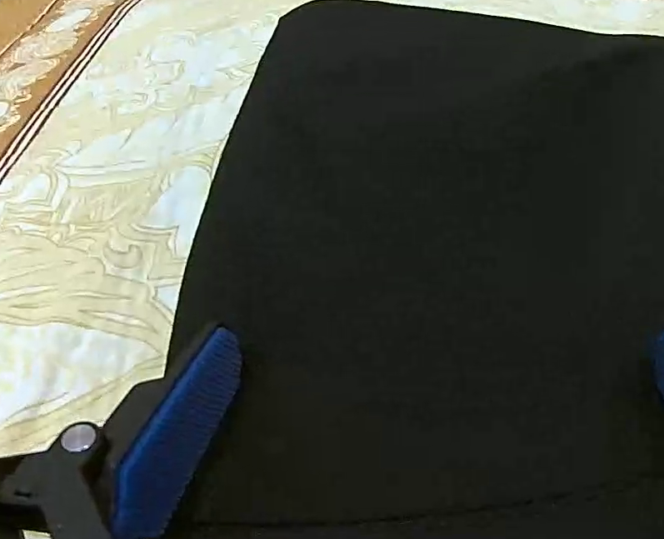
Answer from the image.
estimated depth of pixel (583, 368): 0.112 m
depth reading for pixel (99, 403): 0.130 m
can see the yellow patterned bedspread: 1
